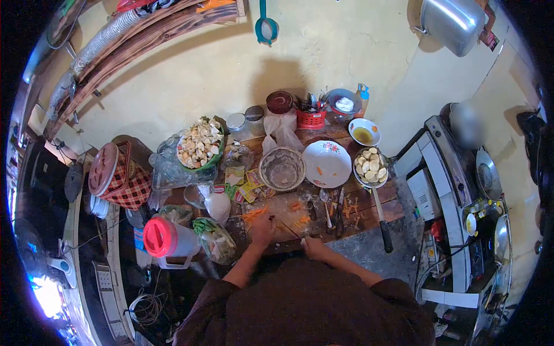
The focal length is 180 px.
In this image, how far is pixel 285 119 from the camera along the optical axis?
62.8 cm

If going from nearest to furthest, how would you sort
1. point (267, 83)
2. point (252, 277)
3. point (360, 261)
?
1. point (252, 277)
2. point (267, 83)
3. point (360, 261)

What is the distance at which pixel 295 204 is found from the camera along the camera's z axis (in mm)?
663

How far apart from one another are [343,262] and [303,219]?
22.8 centimetres

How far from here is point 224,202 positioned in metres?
0.606

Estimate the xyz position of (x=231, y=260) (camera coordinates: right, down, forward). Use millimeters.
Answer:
(-170, 314, 537)

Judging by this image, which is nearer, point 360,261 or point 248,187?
point 248,187

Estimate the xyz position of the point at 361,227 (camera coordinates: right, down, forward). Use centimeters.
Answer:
(31.9, 23.0, 62.0)

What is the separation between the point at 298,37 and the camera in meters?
0.489

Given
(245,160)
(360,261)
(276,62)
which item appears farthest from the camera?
(360,261)

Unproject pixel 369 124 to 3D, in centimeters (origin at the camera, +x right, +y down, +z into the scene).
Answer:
(43.6, -21.8, 77.9)

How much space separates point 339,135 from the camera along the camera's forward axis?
818 millimetres

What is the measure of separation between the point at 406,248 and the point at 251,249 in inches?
62.67

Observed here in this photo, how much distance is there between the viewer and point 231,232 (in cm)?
64.6

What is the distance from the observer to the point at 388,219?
0.652m

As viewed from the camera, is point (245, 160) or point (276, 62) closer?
point (276, 62)

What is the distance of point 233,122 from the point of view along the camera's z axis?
0.778 metres

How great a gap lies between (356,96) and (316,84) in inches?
7.98

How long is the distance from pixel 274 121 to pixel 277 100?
0.346ft

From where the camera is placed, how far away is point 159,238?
0.419m

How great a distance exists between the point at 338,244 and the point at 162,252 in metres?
1.283

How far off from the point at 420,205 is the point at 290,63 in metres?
1.728

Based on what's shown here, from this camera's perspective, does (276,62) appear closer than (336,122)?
Yes
